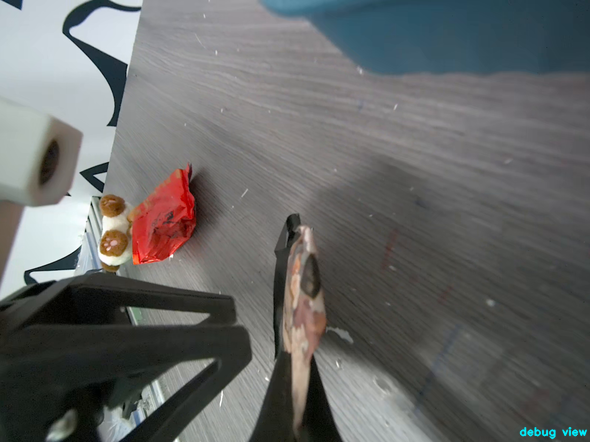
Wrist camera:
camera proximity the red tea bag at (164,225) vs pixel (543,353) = pixel (543,353)
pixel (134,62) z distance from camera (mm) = 407
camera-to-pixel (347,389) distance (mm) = 118
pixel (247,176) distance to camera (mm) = 180
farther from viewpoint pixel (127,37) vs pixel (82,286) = pixel (127,37)
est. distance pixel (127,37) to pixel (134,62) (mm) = 89
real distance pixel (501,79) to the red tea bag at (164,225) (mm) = 230
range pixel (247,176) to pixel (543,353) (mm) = 169
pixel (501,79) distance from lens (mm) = 87
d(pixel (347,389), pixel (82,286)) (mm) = 136
